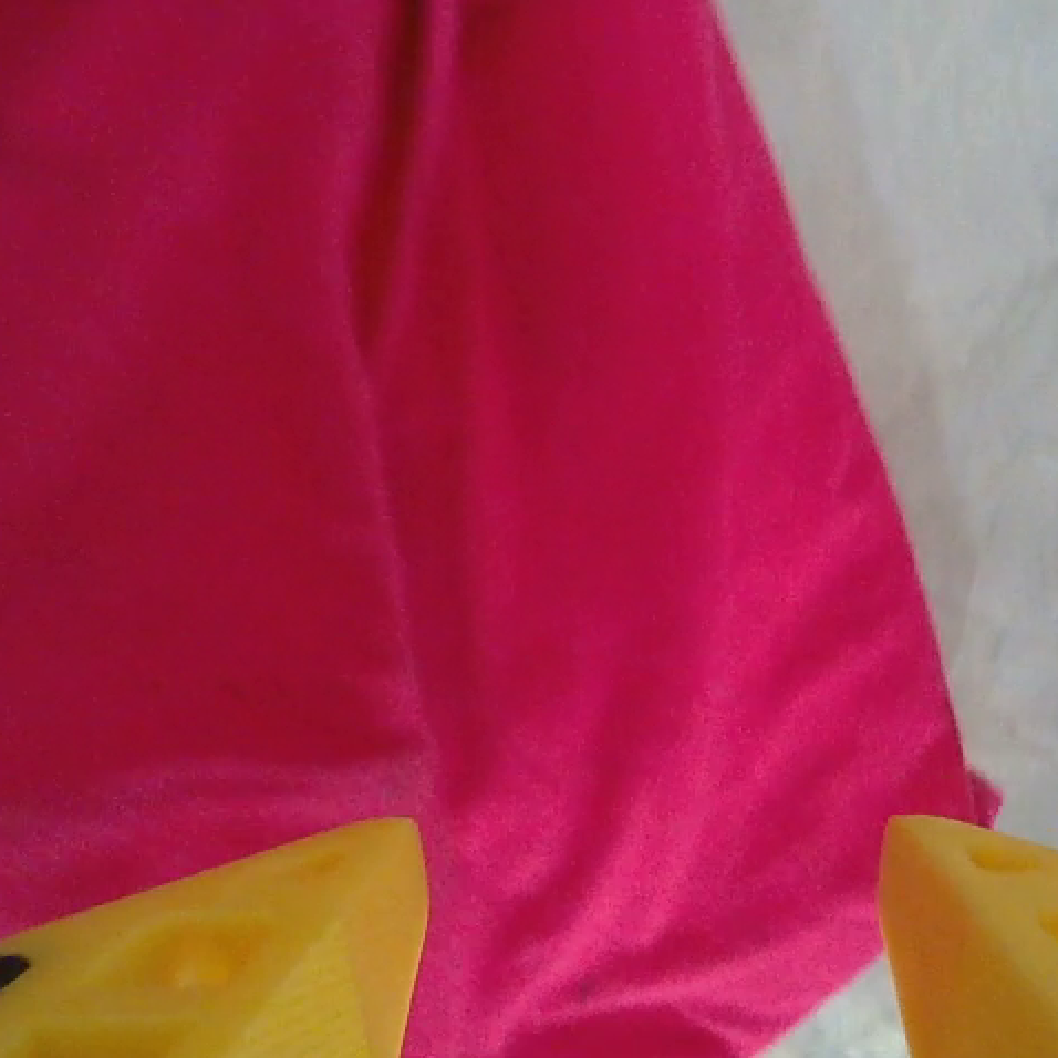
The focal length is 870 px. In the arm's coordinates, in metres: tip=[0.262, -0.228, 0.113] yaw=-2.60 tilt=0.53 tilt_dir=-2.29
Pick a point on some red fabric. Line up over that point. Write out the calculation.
Red fabric: pixel (415, 465)
Going straight down, the gripper lands at: (442, 621)
Gap right in the image ~ -0.002 m
Gap up in the image ~ 0.029 m
Image right, in the arm's axes = (cos(yaw), sin(yaw)) = (cos(-2.60), sin(-2.60)) = (-0.857, -0.516)
Image up, in the arm's axes = (-sin(yaw), cos(yaw)) = (0.516, -0.857)
Move = gap right * image right + gap up * image up = -0.002 * (-0.857, -0.516) + 0.029 * (0.516, -0.857) = (0.017, -0.024) m
New position = tip + move = (0.262, -0.228) + (0.017, -0.024) = (0.279, -0.252) m
Length of the move = sqrt(0.017**2 + (-0.024)**2) = 0.029 m
Lined up to begin with (within 0.02 m)? 0.029 >= 0.02, so no
